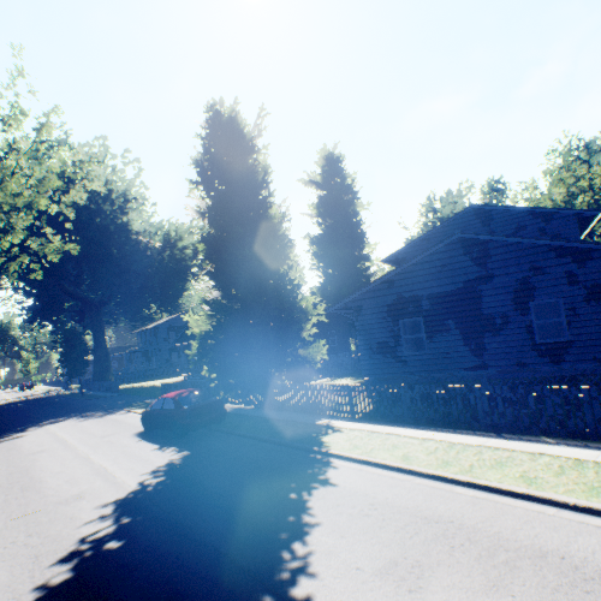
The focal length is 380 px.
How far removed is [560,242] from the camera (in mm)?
14103

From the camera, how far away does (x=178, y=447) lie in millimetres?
13299

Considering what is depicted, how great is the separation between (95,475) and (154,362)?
55957mm

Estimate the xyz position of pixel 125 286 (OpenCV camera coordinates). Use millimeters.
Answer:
(-22355, -1727, 48397)

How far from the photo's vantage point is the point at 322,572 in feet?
17.2

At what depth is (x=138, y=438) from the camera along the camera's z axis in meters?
15.8

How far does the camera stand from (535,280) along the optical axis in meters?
14.9

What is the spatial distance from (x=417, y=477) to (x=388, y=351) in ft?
31.5

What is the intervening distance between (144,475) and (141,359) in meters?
63.2

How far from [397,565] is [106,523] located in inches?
235

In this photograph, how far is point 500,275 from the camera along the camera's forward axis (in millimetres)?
15464

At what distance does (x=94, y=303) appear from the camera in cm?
4860

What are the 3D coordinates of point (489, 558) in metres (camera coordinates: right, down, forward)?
(2.55, 3.48, 5.18)

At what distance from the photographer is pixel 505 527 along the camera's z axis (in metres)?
5.91

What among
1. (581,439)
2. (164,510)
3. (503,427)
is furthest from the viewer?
(503,427)

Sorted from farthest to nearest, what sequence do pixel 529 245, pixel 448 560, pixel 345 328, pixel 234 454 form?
pixel 345 328 > pixel 529 245 > pixel 234 454 > pixel 448 560

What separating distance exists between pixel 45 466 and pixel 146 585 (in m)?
10.1

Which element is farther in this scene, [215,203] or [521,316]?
[215,203]

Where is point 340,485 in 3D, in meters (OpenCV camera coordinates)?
(0.87, 4.02, 8.29)

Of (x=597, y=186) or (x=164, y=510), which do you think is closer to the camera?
(x=164, y=510)

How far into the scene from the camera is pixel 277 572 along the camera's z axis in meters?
5.37

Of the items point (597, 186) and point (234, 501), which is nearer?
point (234, 501)

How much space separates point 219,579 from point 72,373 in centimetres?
4154
